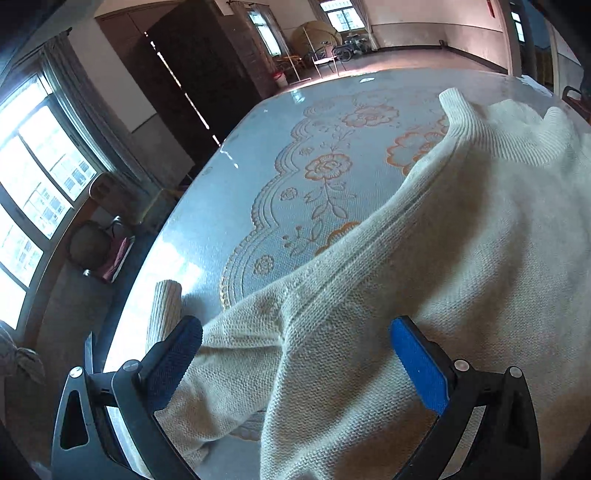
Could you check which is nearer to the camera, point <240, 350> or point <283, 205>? point <240, 350>
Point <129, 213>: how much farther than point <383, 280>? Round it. 159cm
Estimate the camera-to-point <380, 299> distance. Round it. 12cm
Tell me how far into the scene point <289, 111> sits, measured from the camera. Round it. 45cm
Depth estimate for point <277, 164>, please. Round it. 30cm
